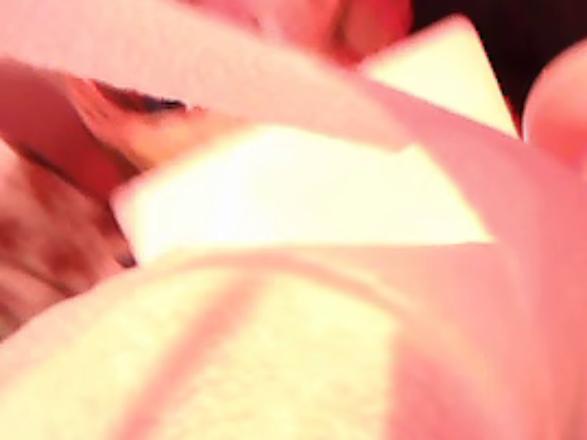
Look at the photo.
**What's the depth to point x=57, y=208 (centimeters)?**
61.8 centimeters.

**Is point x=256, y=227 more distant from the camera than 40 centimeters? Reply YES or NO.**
YES.

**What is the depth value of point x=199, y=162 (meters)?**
0.543 meters.

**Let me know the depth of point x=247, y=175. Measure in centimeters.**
53.4 centimeters.

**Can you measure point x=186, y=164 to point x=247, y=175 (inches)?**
1.4 inches.

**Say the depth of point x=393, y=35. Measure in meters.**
0.566 meters.

